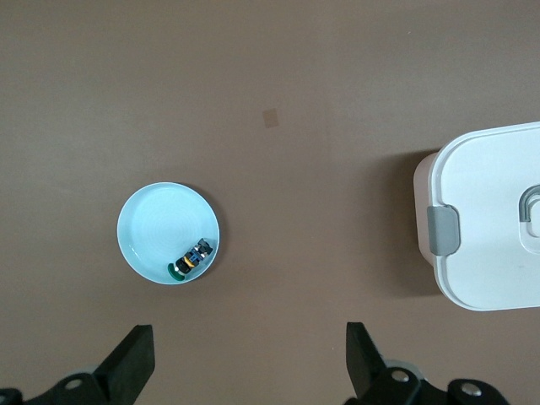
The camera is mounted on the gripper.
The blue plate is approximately 184 millimetres in width.
